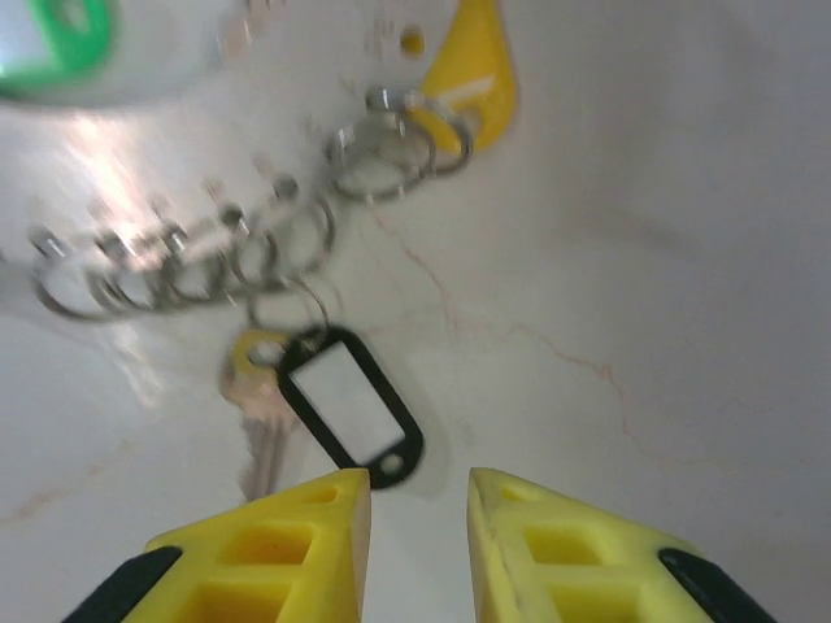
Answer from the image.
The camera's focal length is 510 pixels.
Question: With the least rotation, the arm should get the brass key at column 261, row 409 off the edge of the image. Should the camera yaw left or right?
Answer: Right

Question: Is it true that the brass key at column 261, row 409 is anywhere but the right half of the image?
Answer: Yes

